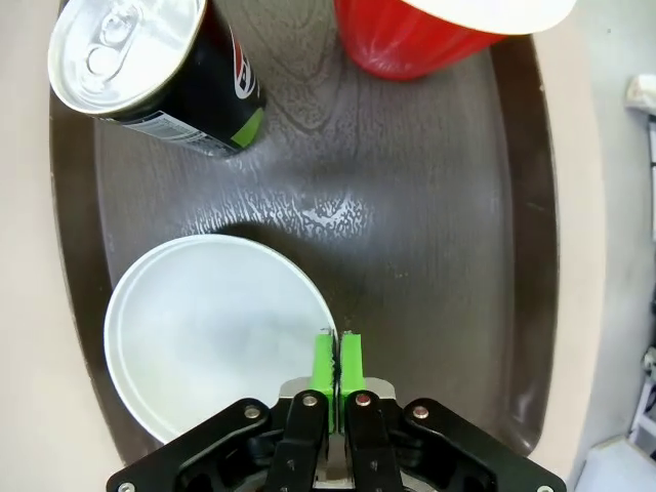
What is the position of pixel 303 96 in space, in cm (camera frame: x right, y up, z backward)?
(-1.6, 8.7, -19.3)

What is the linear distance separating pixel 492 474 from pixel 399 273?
0.147 meters

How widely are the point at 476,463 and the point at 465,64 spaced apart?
20.9 centimetres

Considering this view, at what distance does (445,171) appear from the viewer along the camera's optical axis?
0.204 m

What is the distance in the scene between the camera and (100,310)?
7.70 inches

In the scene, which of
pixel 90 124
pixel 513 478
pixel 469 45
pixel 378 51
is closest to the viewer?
pixel 513 478

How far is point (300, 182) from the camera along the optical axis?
200 millimetres

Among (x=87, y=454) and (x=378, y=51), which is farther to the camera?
(x=87, y=454)

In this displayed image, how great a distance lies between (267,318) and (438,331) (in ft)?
0.343

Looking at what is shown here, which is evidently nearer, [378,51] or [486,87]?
[378,51]

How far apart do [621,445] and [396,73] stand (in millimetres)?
2057

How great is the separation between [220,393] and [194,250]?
0.271ft

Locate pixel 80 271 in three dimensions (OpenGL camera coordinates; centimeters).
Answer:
(-14.8, -1.0, -18.4)

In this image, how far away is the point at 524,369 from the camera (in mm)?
220

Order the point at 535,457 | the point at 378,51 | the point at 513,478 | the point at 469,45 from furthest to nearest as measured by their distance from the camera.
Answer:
the point at 535,457 → the point at 378,51 → the point at 469,45 → the point at 513,478

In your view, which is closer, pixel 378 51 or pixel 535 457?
pixel 378 51

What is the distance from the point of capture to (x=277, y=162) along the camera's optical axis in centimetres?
19.8

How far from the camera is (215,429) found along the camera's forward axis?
8.7 cm

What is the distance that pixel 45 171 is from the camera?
19.3 centimetres

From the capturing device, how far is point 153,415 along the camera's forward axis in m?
0.170

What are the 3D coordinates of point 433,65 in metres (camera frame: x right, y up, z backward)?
(0.045, 0.086, -0.150)

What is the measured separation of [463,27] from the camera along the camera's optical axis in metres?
0.090

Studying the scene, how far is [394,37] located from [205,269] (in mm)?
132
